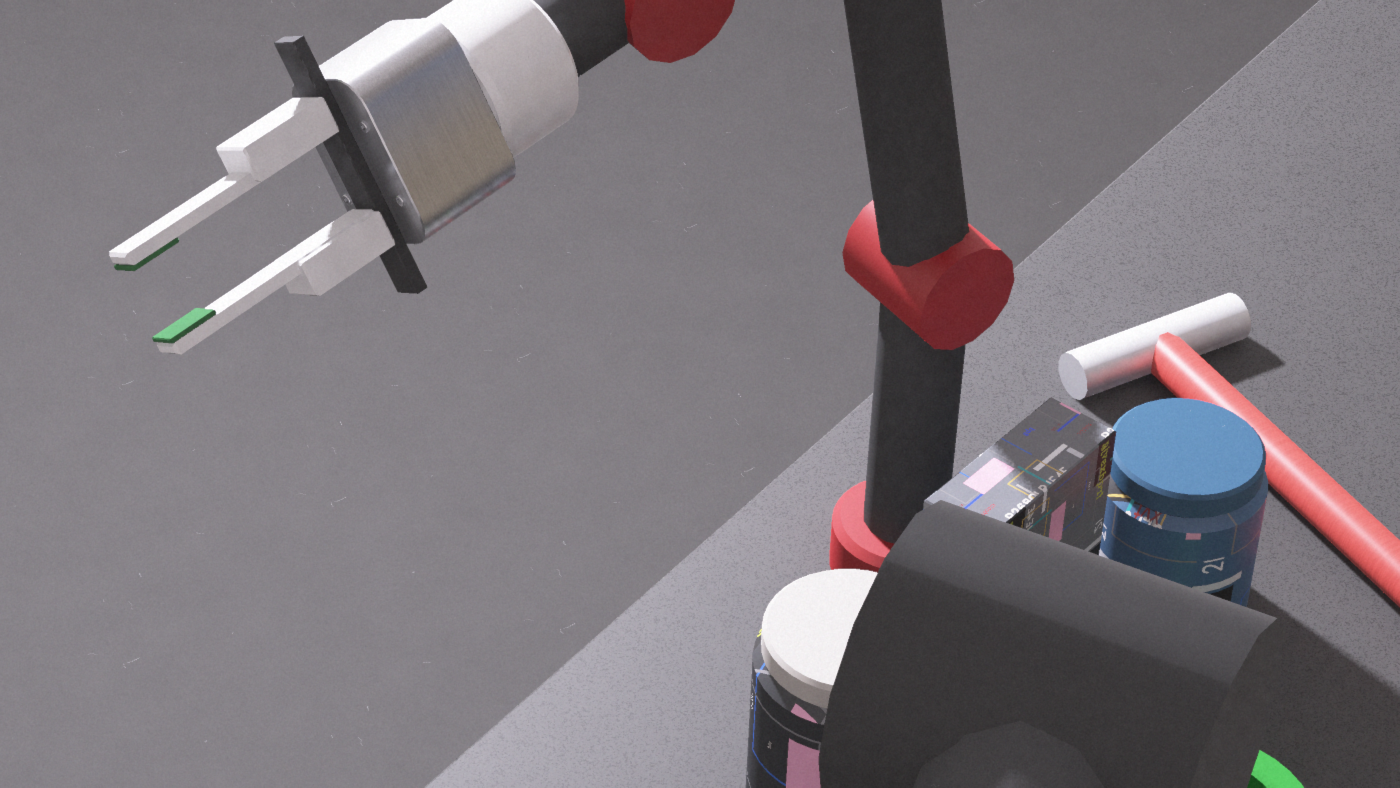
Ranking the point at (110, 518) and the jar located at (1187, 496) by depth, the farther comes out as the point at (110, 518).
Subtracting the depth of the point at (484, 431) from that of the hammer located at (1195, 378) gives -1.2 m.
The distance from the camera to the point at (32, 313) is 3.1 m.
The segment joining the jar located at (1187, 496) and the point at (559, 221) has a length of 1.7 m.
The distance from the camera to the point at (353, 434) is 3.0 m.
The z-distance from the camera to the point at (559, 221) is 3.2 m.
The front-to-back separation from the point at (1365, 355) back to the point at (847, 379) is 1.2 m.
